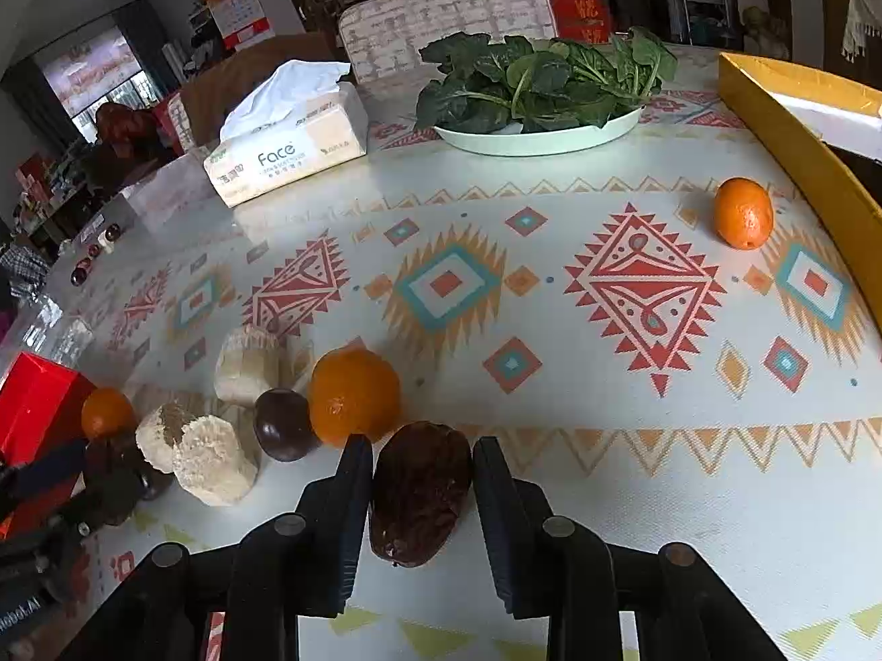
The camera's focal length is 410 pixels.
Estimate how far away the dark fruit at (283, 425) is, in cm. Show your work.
True size ≈ 2.8 cm
Opposite edges: (272, 389), (295, 460)
Size in pixels = √((295 − 272)² + (460 − 389)²) = 75 px
Distance from the camera = focal length × true size ÷ size in pixels = 410 × 2.8 ÷ 75 = 15.3 cm
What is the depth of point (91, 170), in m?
2.384
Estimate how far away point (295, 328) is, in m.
0.206
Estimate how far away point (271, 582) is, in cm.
6.1
